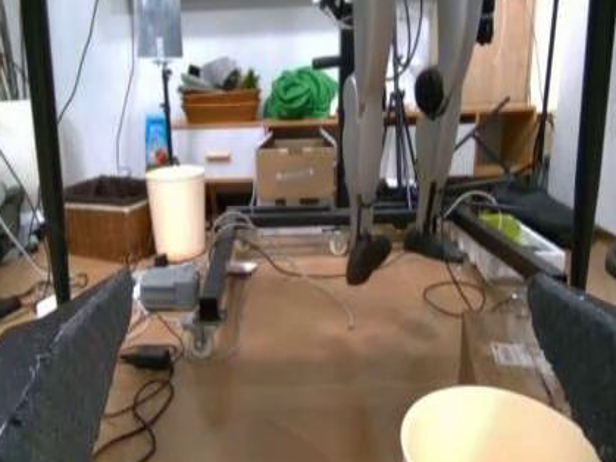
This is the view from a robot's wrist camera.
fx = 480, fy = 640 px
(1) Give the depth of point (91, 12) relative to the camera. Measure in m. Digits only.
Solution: 2.56
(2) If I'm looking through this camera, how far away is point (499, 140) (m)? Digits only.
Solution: 2.59
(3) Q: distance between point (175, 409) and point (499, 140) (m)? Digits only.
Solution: 2.10
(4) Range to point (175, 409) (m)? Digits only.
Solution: 1.11
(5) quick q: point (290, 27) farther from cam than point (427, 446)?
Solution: yes
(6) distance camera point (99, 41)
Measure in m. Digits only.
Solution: 2.58
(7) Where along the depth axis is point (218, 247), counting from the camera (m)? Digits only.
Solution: 1.62
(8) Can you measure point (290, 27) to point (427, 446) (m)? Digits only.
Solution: 2.24
